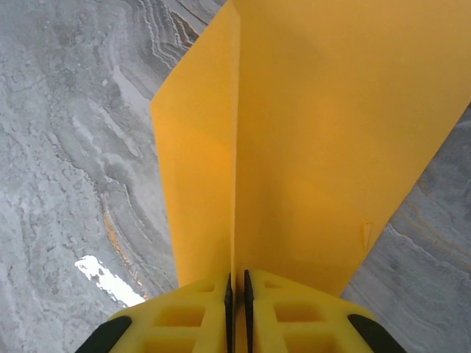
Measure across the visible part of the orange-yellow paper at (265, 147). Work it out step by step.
Real size ≈ 9.8 cm
Endpoints: (157, 147), (438, 147)
Apparent size = 438 - 157 = 281 px
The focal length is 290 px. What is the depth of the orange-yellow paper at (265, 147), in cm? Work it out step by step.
Distance = focal length × real size / apparent size = 290 × 9.8 / 281 = 10.1 cm
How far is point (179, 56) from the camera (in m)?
0.113
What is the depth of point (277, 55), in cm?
10.5
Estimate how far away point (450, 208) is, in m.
0.093
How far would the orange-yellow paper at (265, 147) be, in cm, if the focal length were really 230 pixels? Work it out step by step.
Distance = focal length × real size / apparent size = 230 × 9.8 / 281 = 8.0 cm
